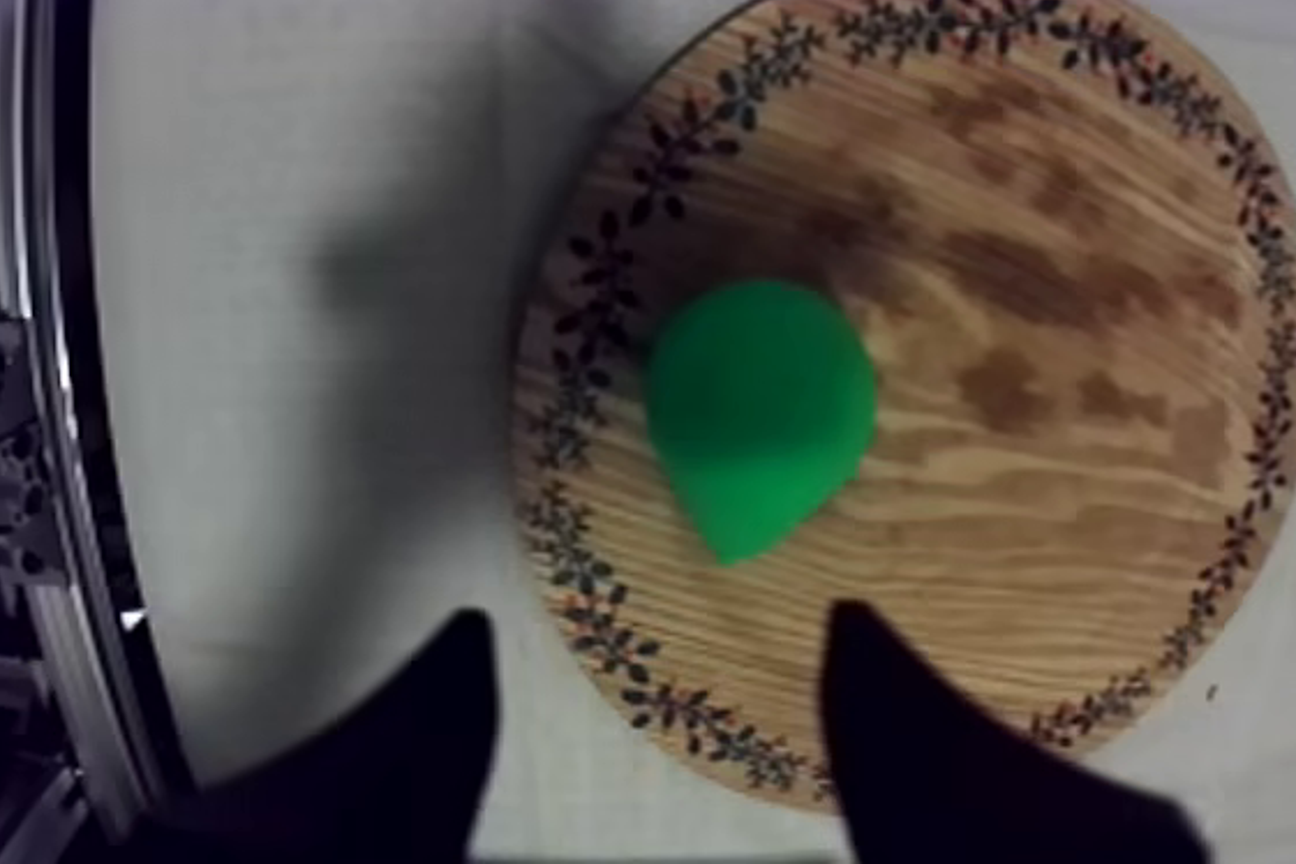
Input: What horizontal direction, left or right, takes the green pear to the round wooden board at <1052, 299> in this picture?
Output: right
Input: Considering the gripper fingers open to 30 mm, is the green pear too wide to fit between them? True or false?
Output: true
